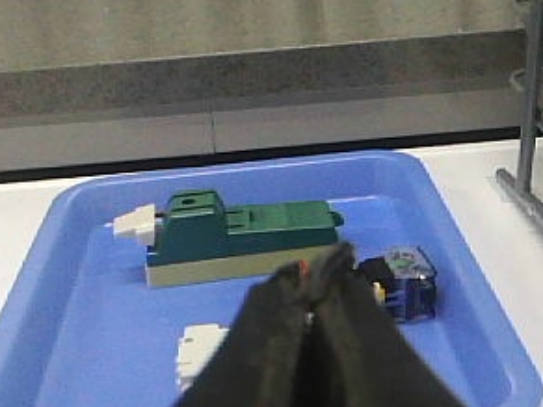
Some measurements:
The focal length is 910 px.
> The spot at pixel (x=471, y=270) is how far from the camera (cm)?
49.8 centimeters
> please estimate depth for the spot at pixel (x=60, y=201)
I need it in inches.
25.1 inches
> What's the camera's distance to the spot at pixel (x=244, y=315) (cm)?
11.0 centimeters
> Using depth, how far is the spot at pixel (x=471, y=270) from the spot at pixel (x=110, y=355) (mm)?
201 millimeters
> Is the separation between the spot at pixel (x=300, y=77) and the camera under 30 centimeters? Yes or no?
no
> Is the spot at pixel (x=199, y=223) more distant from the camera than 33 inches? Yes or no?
no
